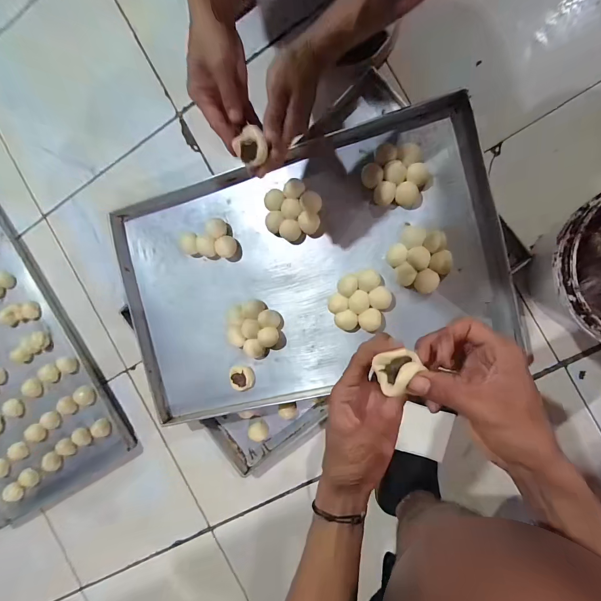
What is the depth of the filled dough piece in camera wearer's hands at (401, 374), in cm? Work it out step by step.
Edge pixels: (377, 381), (420, 359)
Actual span ≈ 4.1 cm
Span in the image = √((420 - 377)² + (381 - 359)²) = 48 px
Focal length ≈ 300 px
Distance from the camera = focal length × actual span / span in the image = 300 × 4.1 / 48 = 25.6 cm
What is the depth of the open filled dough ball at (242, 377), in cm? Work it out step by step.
Edge pixels: (229, 378), (255, 378)
Actual span ≈ 5.2 cm
Span in the image = 255 - 229 = 26 px
Distance from the camera = focal length × actual span / span in the image = 300 × 5.2 / 26 = 60.0 cm
